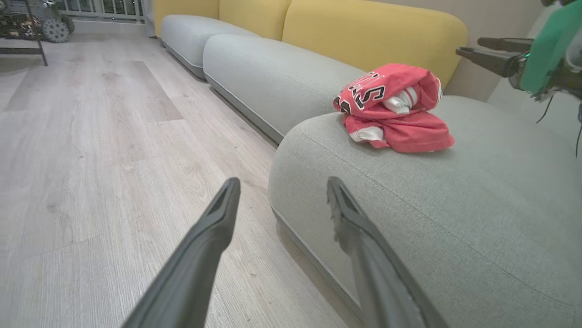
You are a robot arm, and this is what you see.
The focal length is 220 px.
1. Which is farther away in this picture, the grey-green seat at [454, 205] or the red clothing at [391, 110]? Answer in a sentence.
Seen from the camera, of the grey-green seat at [454, 205] and the red clothing at [391, 110] the further one is the red clothing.
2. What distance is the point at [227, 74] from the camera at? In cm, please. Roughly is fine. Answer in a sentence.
The z-distance from the camera to the point at [227, 74] is 126 cm.
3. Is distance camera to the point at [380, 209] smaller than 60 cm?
Yes
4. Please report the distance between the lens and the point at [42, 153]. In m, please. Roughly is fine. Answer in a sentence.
Looking through the camera, the point at [42, 153] is about 0.77 m away.
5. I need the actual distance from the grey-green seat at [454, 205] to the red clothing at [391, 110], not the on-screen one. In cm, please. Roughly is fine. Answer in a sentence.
A straight line from the grey-green seat at [454, 205] to the red clothing at [391, 110] would be 19 cm long.
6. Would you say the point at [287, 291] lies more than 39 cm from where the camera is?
Yes
